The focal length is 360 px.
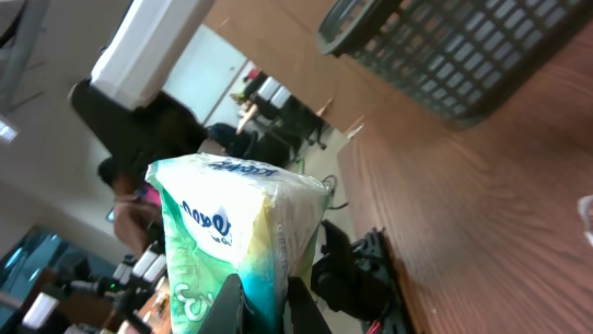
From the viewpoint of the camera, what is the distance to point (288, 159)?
3.795 meters

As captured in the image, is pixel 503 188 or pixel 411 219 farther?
pixel 411 219

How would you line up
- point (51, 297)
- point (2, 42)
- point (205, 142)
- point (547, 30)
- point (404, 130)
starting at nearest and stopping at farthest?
1. point (205, 142)
2. point (547, 30)
3. point (404, 130)
4. point (51, 297)
5. point (2, 42)

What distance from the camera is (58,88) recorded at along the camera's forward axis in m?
3.705

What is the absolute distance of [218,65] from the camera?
12.858 ft

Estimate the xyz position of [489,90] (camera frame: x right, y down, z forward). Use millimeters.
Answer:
(297, -118, 560)

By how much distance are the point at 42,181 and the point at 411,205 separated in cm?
487.0

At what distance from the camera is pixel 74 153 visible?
409.4 centimetres

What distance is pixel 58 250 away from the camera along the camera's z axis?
14.704 feet

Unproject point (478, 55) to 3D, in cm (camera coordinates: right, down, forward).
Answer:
(26.6, -16.4, 53.1)

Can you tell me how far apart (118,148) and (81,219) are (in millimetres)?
4902

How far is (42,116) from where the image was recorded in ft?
12.534

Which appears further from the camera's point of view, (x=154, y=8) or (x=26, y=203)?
(x=26, y=203)

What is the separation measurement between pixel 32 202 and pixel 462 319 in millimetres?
5202

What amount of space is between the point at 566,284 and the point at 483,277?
0.088m

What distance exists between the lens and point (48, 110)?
12.462 ft

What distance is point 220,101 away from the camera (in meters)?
4.056

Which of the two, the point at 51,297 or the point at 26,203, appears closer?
the point at 51,297

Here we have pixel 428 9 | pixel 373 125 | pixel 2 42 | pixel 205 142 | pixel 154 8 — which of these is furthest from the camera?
pixel 2 42

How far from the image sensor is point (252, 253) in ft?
0.278

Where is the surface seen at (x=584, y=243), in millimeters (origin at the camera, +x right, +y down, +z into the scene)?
(290, 77, 373)

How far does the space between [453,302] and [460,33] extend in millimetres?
365

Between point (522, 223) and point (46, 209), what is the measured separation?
521.5 centimetres
